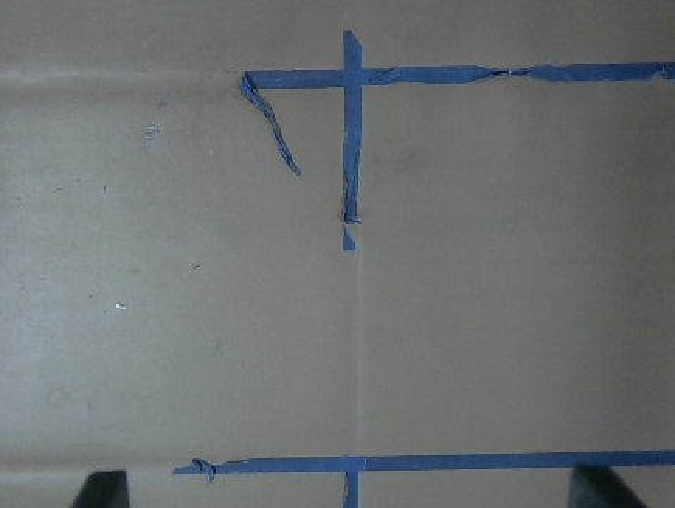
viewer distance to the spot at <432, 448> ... 47.0 cm
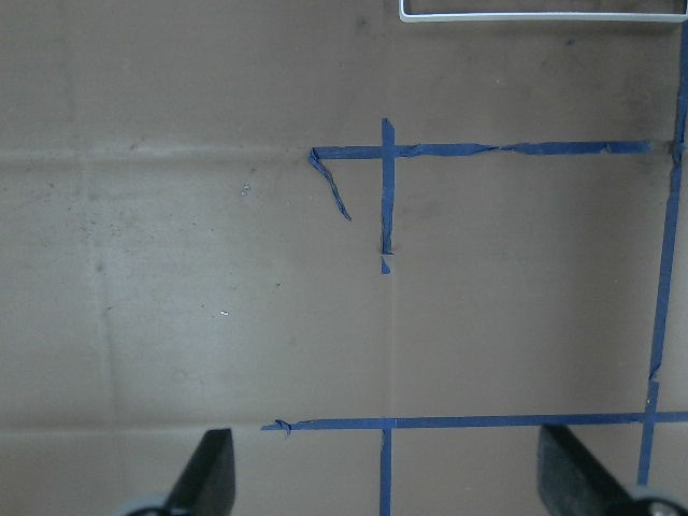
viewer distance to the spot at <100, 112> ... 40.1 cm
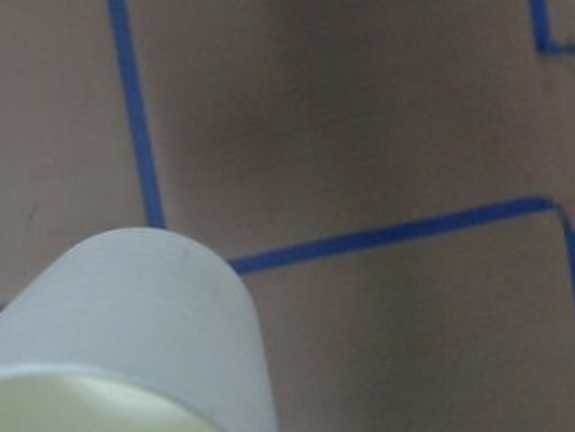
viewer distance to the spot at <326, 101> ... 47.6 cm
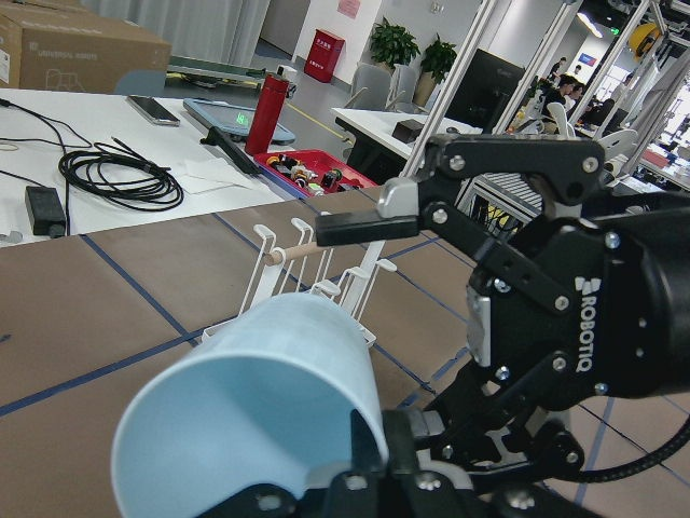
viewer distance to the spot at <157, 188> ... 102.4 cm
